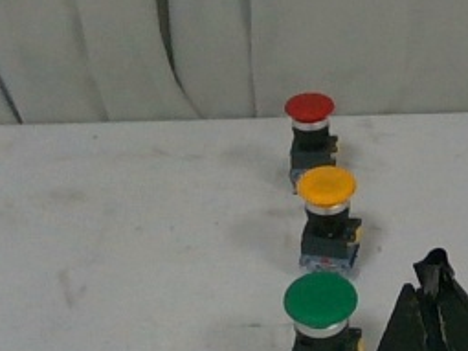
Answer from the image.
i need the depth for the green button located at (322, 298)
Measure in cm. Approximately 37.9cm.
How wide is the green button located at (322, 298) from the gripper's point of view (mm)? It's about 37mm across.
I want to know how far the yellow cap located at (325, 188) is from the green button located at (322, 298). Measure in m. Just about 0.105m.
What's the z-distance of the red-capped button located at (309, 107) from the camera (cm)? 56.6cm, roughly.
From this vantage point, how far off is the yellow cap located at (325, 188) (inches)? I'd estimate 18.6in.
